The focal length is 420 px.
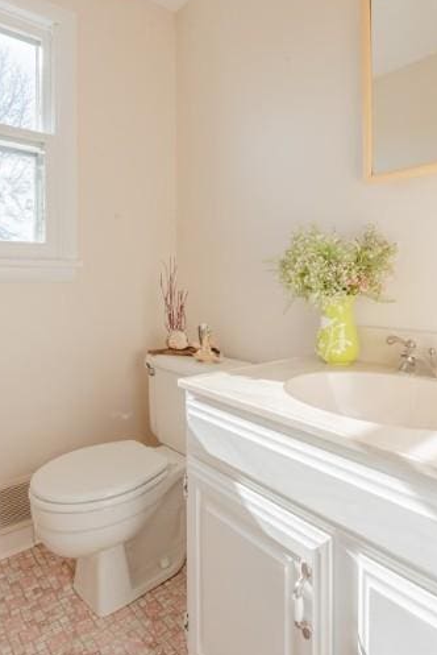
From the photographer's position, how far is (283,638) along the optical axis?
2.92 ft

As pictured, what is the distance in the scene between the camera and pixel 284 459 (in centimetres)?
83

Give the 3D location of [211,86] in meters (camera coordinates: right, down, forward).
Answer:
(-0.03, -1.12, 1.85)

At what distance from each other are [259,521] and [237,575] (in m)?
0.17

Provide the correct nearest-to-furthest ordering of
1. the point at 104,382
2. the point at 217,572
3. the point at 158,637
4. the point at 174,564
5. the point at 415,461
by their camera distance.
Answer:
the point at 415,461, the point at 217,572, the point at 158,637, the point at 174,564, the point at 104,382

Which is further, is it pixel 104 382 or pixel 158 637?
pixel 104 382

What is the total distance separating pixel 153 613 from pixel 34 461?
75 centimetres

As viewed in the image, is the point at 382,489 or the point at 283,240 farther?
the point at 283,240

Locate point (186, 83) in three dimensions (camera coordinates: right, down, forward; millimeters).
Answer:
(-159, -1222, 2002)

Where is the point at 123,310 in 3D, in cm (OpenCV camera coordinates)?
(-44, -9, 202)

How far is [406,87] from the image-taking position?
111 centimetres

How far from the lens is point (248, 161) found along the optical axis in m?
1.69

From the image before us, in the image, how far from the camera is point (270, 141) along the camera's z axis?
62.1 inches

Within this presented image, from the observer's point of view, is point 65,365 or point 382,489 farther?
point 65,365

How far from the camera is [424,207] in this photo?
1.13 meters

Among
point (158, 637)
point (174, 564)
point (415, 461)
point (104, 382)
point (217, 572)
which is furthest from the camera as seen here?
point (104, 382)

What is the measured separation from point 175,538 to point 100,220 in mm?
1344

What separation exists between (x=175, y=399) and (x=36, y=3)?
1.71 metres

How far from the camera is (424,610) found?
0.63 metres

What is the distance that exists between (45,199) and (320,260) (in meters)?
1.23

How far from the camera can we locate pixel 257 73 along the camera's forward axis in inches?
63.0

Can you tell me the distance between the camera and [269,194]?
5.28 ft

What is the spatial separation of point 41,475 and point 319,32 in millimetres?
1755
